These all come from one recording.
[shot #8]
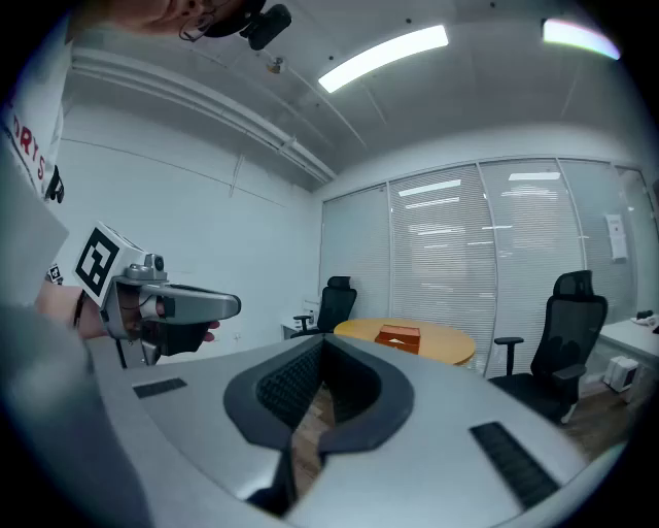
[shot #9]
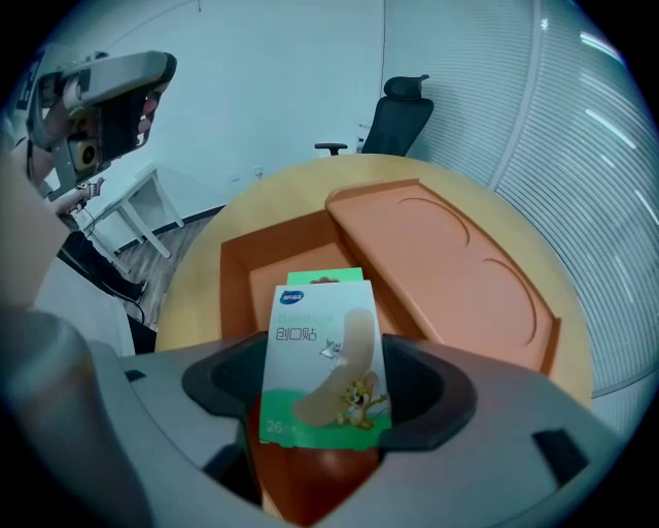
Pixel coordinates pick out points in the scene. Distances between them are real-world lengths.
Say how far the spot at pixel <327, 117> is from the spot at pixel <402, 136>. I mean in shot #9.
approximately 0.92 m
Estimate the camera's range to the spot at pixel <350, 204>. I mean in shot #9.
approximately 0.16 m
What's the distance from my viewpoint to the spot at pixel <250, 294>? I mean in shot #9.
approximately 0.17 m
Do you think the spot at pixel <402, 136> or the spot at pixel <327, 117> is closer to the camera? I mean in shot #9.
the spot at pixel <402, 136>
